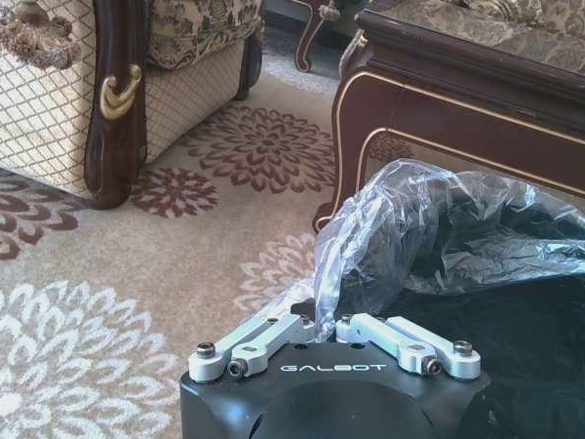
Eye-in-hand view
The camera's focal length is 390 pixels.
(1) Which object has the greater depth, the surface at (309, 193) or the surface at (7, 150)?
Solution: The surface at (309, 193).
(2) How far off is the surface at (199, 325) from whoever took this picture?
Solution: 68.3 centimeters.
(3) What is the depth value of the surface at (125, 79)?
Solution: 72.3 centimeters.
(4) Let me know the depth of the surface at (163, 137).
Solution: 98.3 centimeters.
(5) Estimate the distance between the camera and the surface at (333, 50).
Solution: 248.6 centimeters.
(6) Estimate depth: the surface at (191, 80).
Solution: 102.1 centimeters.
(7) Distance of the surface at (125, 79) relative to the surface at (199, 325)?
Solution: 47.6 centimeters.
